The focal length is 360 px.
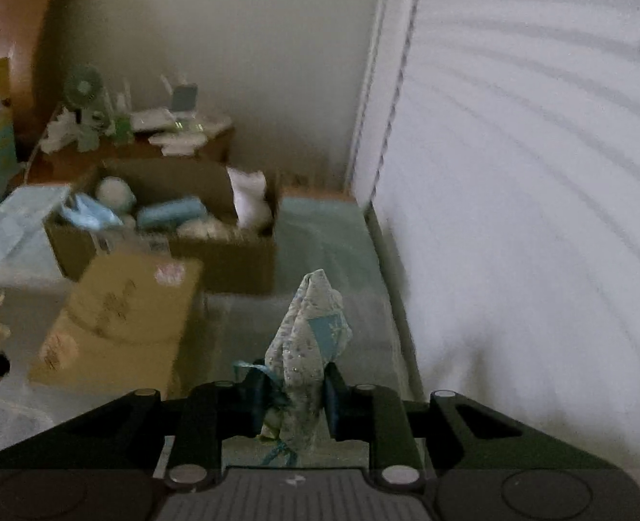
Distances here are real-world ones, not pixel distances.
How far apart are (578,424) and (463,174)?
19.6cm

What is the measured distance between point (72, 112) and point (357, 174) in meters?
0.776

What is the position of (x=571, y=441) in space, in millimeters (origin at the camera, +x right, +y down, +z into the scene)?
(110, 74, 112)

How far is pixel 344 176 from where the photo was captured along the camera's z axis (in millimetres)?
1046

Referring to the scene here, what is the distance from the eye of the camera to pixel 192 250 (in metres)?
0.284

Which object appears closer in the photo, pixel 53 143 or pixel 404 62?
pixel 404 62

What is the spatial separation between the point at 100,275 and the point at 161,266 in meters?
0.048

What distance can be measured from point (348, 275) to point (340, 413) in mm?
274

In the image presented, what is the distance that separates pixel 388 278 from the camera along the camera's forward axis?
1.372ft

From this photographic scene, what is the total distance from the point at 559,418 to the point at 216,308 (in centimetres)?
27.2

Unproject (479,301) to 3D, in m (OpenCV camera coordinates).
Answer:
(0.104, 0.025, 0.218)

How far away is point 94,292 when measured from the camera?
21.7 cm

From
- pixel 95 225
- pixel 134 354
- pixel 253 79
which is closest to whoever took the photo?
pixel 134 354

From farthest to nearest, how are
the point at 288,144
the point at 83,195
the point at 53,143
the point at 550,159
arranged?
the point at 288,144, the point at 53,143, the point at 83,195, the point at 550,159

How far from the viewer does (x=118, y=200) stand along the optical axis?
0.347 meters

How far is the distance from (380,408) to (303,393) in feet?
0.140

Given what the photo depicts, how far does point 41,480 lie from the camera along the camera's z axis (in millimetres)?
39

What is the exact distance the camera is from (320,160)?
1032 millimetres

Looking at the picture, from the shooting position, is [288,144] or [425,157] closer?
[425,157]

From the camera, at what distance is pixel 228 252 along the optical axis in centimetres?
28.9

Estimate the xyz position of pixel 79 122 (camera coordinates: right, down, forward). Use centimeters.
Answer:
(-63.2, -38.6, 75.4)

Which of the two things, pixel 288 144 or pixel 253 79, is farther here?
pixel 288 144

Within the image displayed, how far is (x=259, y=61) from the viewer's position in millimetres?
845
